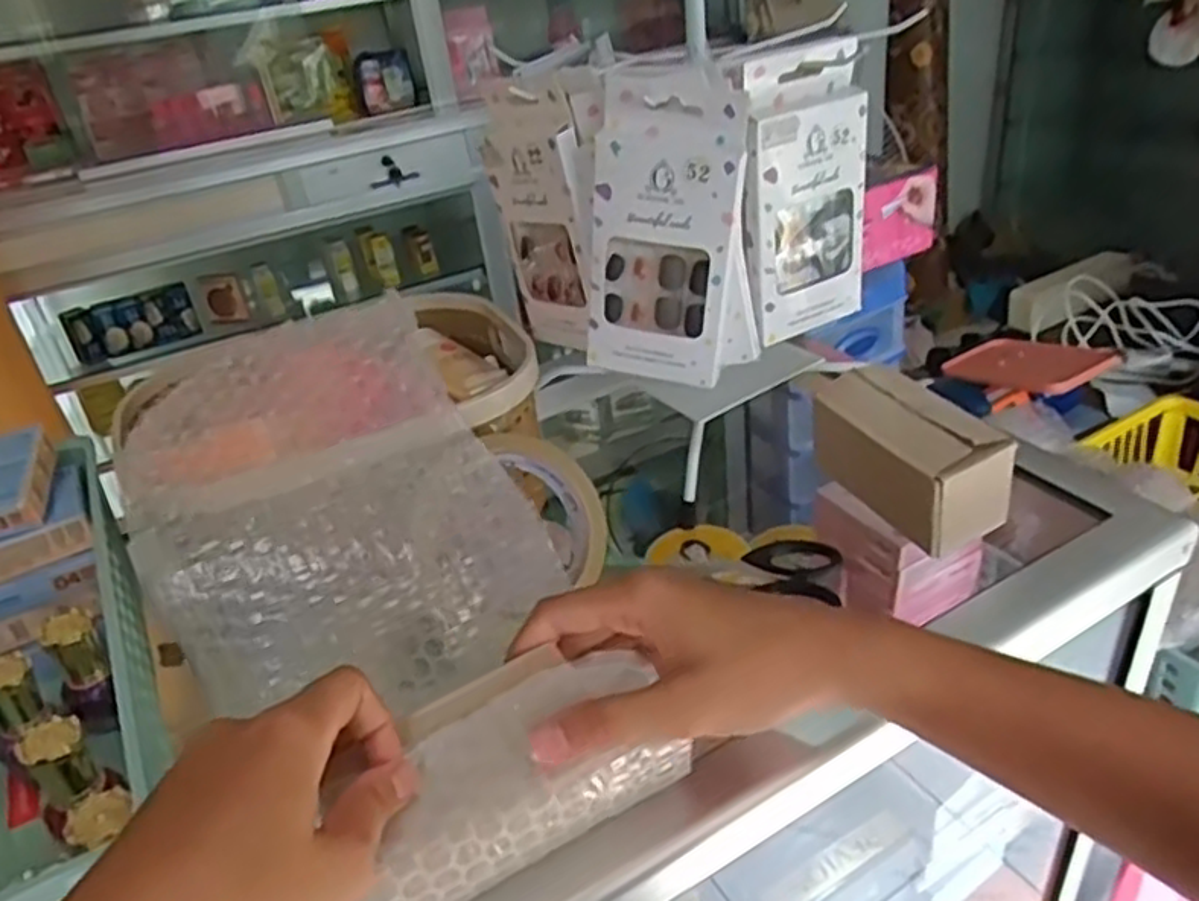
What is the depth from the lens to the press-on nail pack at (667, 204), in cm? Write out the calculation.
Edges: (677, 64), (663, 380)
True size across the view ≈ 15.3 cm
Size in pixels = sqrt((677 - 663)^2 + (380 - 64)^2) = 316 px
Focal length ≈ 880 px
Distance = focal length * true size / size in pixels = 880 * 15.3 / 316 = 42.6 cm
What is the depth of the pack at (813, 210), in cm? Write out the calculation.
Edges: (805, 43), (809, 331)
True size across the view ≈ 14.9 cm
Size in pixels = sqrt((809 - 805)^2 + (331 - 43)^2) = 288 px
Distance = focal length * true size / size in pixels = 880 * 14.9 / 288 = 45.5 cm
